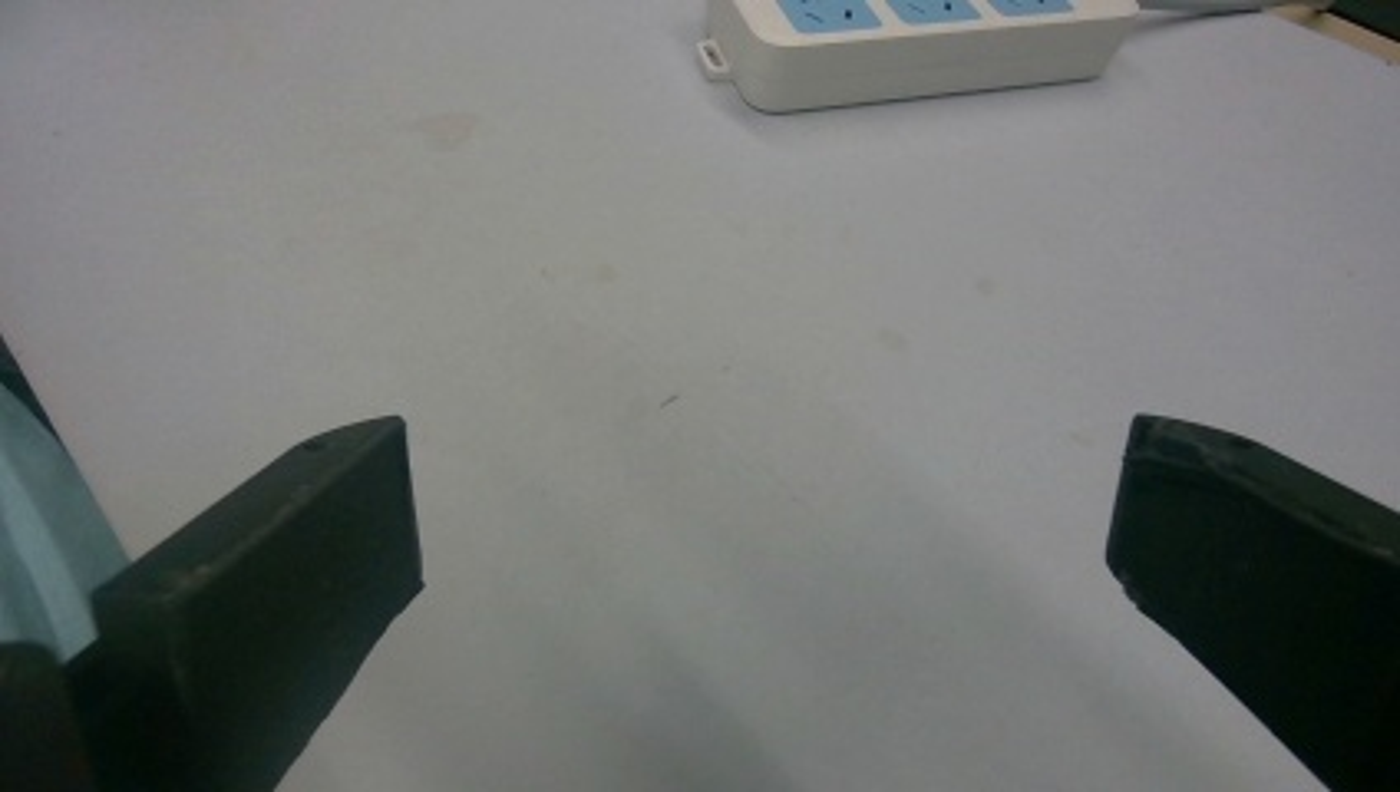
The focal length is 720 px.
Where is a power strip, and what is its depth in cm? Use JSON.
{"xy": [810, 54], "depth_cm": 25.3}
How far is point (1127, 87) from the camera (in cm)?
30.7
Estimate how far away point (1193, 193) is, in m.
0.27
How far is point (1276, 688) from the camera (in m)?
0.07
